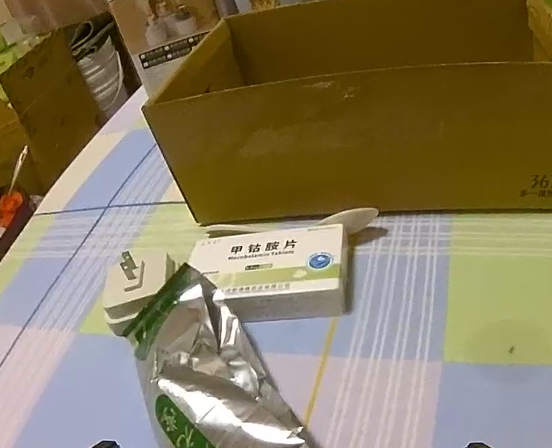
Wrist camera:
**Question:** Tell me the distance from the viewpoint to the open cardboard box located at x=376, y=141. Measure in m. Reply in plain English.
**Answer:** In this image, the depth of the open cardboard box located at x=376, y=141 is roughly 0.374 m.

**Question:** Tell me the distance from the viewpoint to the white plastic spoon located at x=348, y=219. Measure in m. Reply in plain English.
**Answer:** In this image, the depth of the white plastic spoon located at x=348, y=219 is roughly 0.394 m.

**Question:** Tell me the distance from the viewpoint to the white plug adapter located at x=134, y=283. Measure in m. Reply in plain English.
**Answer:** In this image, the depth of the white plug adapter located at x=134, y=283 is roughly 0.384 m.

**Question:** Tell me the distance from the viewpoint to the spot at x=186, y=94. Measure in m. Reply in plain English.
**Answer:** In this image, the depth of the spot at x=186, y=94 is roughly 0.457 m.

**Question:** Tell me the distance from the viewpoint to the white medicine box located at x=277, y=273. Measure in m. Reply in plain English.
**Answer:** In this image, the depth of the white medicine box located at x=277, y=273 is roughly 0.364 m.

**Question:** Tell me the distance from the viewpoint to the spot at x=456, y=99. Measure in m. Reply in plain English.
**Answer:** In this image, the depth of the spot at x=456, y=99 is roughly 0.332 m.

